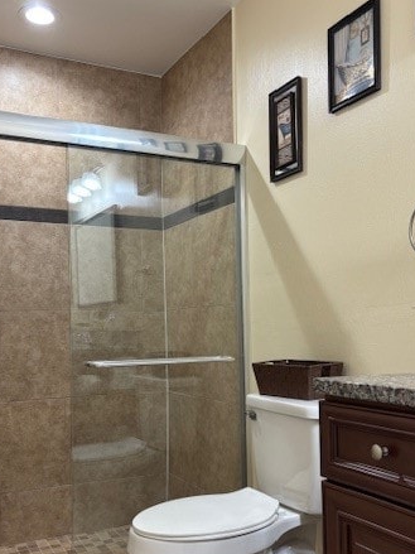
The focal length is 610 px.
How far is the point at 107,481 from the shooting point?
2463 millimetres

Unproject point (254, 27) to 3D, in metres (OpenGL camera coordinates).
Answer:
(0.20, 1.06, -2.72)

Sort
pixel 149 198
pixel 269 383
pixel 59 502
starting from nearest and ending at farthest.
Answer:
pixel 269 383 < pixel 149 198 < pixel 59 502

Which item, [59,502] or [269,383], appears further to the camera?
[59,502]

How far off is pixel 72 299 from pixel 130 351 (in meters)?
0.32

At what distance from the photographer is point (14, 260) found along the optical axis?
305 centimetres

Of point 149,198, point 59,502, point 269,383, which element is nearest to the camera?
point 269,383

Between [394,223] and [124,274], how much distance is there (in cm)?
110

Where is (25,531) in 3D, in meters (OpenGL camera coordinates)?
(-0.91, -1.28, -2.98)

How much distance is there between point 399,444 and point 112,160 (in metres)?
1.78

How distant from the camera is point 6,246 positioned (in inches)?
120

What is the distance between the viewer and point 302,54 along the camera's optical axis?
7.89 ft

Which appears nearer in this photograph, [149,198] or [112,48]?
[149,198]

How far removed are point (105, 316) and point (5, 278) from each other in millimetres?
829

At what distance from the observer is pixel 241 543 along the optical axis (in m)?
1.73

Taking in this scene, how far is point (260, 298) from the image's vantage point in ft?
8.64

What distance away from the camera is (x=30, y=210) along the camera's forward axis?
3.13 meters

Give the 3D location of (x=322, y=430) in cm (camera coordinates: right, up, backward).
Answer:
(24, -32, -128)

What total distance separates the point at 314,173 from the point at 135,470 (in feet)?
4.58

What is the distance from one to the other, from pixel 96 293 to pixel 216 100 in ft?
3.84

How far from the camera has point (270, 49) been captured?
102 inches

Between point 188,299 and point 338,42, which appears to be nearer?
point 338,42

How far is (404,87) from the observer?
1.90 metres
